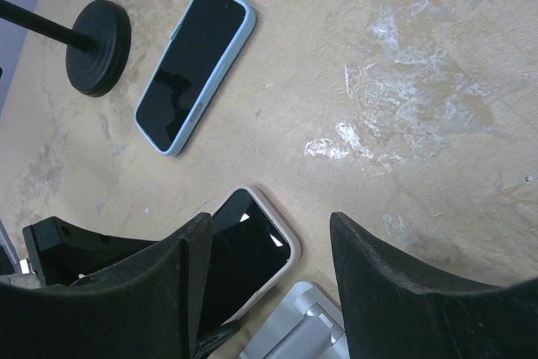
Are my finger tips less than 5 inches off from the white case at (245, 30)? no
Are my finger tips less than 4 inches off from the light-blue phone? no
Are my finger tips less than 6 inches off from the black round-based stand at (97, 40)? no
